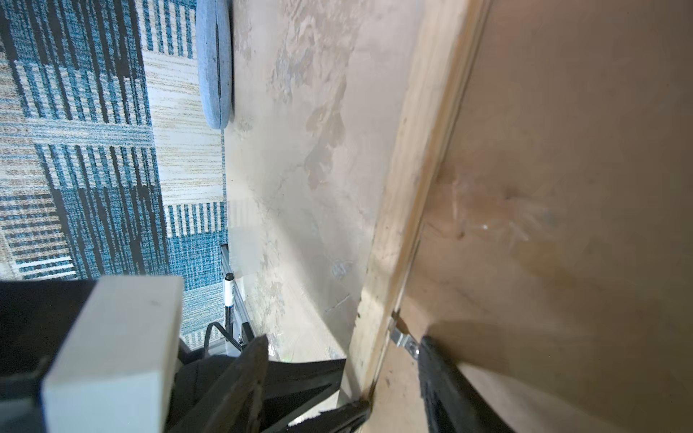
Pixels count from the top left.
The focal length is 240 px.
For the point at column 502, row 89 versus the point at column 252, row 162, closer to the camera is the point at column 502, row 89.
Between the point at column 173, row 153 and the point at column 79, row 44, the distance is 18 cm.
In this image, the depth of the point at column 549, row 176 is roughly 7 cm.
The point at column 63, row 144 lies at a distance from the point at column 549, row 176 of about 59 cm.
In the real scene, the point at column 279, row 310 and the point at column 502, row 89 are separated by 28 cm, point to point.
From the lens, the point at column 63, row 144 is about 38 cm away.
